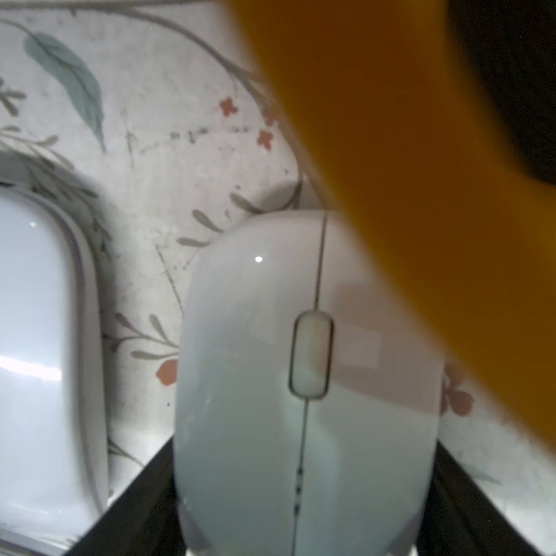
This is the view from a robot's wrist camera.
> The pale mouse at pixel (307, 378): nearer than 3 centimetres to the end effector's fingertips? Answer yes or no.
No.
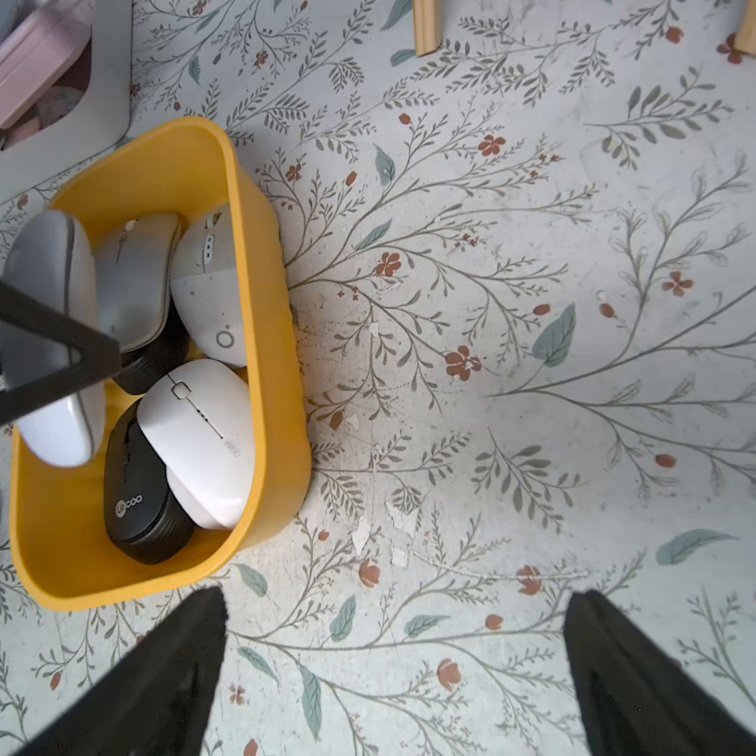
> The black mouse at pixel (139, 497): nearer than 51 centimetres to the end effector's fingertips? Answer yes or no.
Yes.
